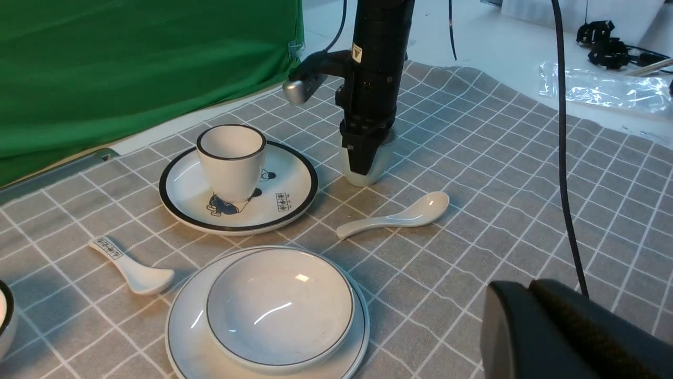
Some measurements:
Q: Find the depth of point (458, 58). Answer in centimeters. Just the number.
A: 103
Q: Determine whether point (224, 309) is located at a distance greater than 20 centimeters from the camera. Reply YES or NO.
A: YES
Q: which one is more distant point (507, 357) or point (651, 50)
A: point (651, 50)
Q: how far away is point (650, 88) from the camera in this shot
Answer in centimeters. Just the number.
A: 97
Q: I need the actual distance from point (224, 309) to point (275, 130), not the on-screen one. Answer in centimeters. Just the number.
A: 38
